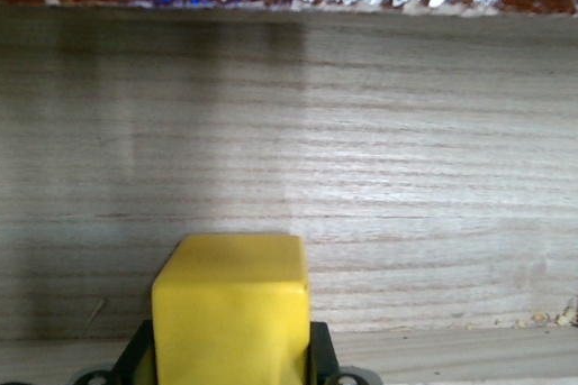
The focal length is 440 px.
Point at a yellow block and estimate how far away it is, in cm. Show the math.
Position in the image: (232, 309)
Edges: (154, 327), (308, 327)
Size in the image = 308 - 154 = 154 px
Physical size ~ 4.9 cm
Distance from the camera = focal length * physical size / size in the image = 440 * 4.9 / 154 = 14.0 cm
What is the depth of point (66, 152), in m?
0.175
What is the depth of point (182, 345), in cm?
14.1
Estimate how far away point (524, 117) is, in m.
0.187
